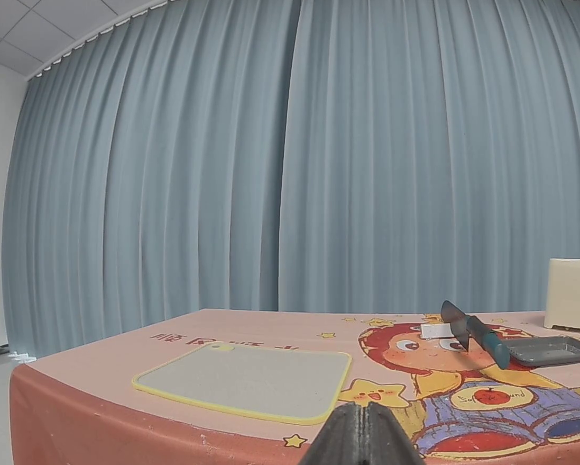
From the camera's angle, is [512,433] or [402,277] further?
[402,277]

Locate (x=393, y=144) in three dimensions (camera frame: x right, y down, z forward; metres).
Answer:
(0.473, -0.425, 1.231)

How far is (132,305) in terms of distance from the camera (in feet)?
5.124

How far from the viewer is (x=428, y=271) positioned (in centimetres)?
112.4

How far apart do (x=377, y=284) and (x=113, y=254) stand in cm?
155.8

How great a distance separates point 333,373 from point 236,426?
6.02 inches

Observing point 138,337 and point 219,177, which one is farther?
point 219,177

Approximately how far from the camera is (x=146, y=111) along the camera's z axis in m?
1.658

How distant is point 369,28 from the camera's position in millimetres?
1316

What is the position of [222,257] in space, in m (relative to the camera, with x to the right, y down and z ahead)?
(-0.341, 0.119, 1.402)

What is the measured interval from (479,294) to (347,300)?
0.627 meters

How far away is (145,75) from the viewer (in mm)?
1710

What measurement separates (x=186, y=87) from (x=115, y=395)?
1711 millimetres

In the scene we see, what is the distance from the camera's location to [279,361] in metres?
0.381

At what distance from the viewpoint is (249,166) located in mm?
1402

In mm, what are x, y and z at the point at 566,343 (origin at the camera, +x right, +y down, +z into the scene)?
(449, 175, 288)

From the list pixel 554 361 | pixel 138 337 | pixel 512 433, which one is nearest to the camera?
pixel 512 433

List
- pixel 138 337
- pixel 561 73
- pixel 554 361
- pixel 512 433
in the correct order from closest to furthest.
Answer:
pixel 512 433, pixel 554 361, pixel 138 337, pixel 561 73

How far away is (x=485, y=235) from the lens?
3.529 ft

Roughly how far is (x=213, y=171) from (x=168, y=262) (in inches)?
21.39

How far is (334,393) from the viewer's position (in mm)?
270

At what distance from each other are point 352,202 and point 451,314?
88.5cm

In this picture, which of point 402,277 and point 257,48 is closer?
point 402,277
